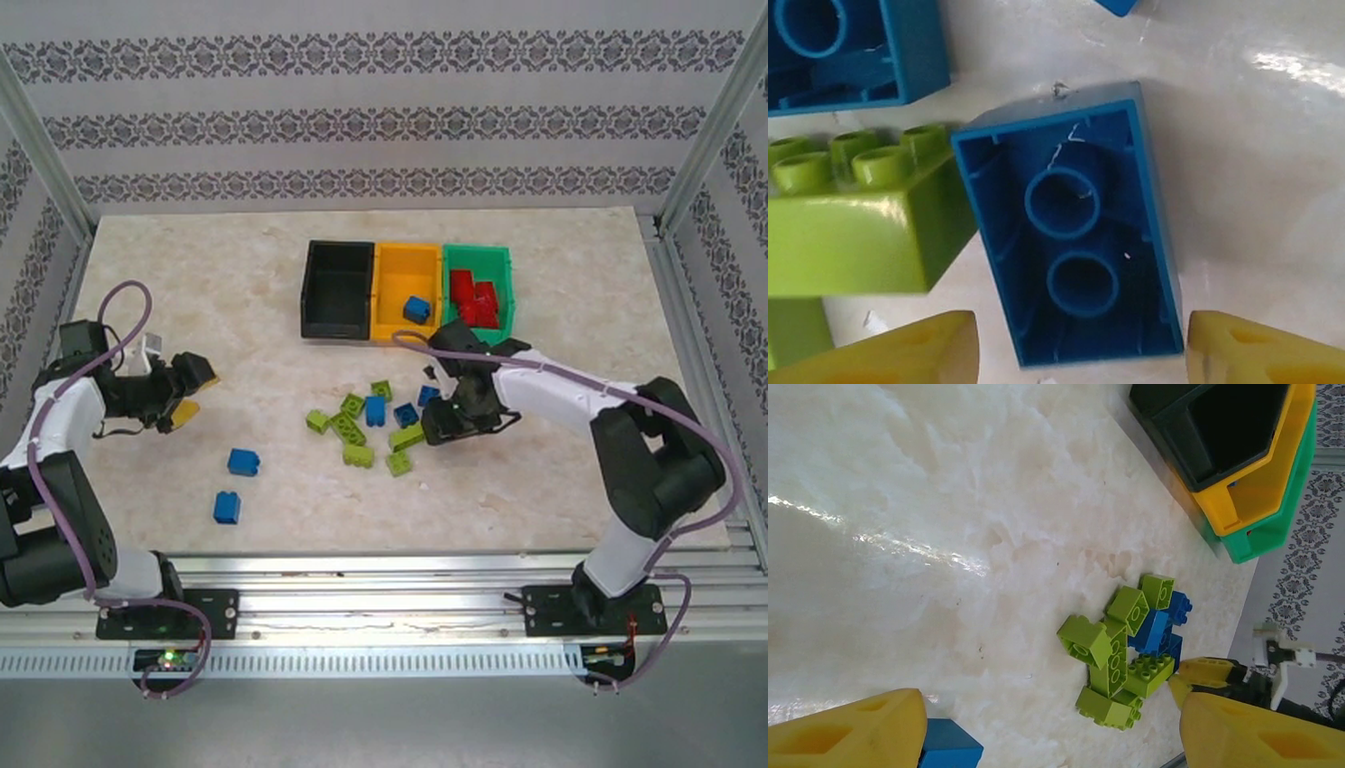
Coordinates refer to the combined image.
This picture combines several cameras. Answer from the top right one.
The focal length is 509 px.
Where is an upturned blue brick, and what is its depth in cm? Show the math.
Pixel: (1074, 242)
Opposite edges: (986, 250), (1161, 216)
Size in pixels = √((1161 - 986)² + (250 - 216)²) = 178 px
Actual size ≈ 3.2 cm
Depth = focal length × actual size / size in pixels = 509 × 3.2 / 178 = 9.2 cm
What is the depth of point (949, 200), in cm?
9.5
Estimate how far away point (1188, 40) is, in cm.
9.7
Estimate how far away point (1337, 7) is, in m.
0.092
